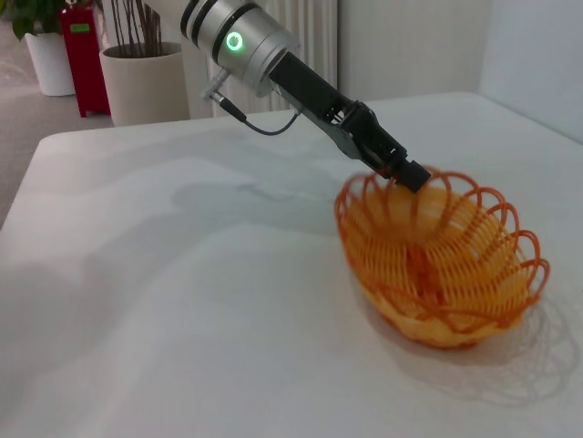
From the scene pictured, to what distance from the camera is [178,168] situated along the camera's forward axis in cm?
58.3

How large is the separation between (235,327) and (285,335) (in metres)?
0.03

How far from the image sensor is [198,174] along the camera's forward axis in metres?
0.57

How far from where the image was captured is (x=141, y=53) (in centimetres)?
218.3

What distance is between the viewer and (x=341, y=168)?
0.57m

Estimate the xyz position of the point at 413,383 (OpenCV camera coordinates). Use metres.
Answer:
(0.063, 0.089, 0.302)

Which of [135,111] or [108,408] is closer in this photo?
[108,408]

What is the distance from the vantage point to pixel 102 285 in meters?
0.40

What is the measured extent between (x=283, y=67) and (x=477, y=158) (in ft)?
0.90

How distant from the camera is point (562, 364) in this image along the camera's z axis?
31.3cm

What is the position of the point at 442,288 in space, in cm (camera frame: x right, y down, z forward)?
(9.7, 4.6, 37.2)

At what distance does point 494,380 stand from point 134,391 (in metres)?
0.20

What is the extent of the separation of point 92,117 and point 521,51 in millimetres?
2677

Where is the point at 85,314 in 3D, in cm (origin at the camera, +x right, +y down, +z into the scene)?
(-14.0, 6.2, 36.7)

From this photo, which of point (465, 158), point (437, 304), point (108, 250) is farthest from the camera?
point (465, 158)

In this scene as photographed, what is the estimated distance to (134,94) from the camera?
2.05 meters

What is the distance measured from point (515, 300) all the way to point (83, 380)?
0.25 m

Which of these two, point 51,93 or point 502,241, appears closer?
point 502,241

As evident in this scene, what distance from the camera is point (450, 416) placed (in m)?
0.28

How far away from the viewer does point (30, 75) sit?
3.64m

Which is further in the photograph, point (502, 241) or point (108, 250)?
point (108, 250)

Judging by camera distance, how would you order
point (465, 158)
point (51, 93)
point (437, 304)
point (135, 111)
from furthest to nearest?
point (51, 93), point (135, 111), point (465, 158), point (437, 304)

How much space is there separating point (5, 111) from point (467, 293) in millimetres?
3308
